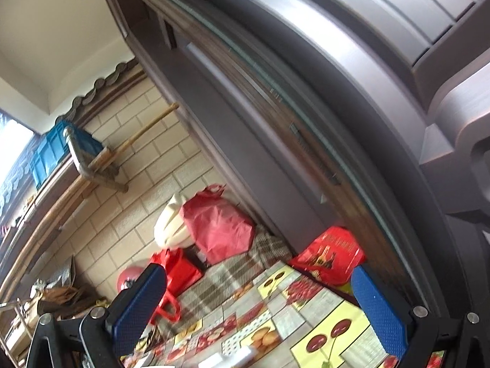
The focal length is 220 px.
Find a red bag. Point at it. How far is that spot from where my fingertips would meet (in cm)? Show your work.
Where the fingertips would meet: pixel (260, 261), depth ≈ 12.9 cm
Red bag: pixel (220, 230), depth ≈ 92.3 cm
Ahead = object depth − fingertip depth = 92.3 − 12.9 = 79.4 cm
Right of the fingertips ≈ -16.3 cm
Down from the fingertips ≈ 9.0 cm
Distance = √(ahead² + right² + down²) = √(79.4² + (-16.3)² + 9.0²) = 81.6 cm
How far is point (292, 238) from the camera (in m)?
0.940
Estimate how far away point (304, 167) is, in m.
0.456
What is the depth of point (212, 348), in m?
0.488
